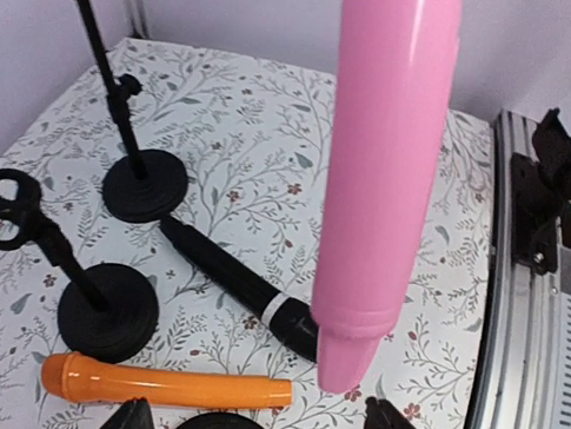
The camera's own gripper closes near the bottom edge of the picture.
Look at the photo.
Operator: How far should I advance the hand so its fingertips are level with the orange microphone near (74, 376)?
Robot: 161 millimetres
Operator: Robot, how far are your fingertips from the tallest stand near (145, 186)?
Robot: 414 millimetres
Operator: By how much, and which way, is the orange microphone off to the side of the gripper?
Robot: 162 millimetres left
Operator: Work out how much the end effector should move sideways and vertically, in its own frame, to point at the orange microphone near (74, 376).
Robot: 162 millimetres left, 177 millimetres down
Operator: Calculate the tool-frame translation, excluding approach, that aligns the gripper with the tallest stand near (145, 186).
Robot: 135 millimetres left, 84 millimetres down
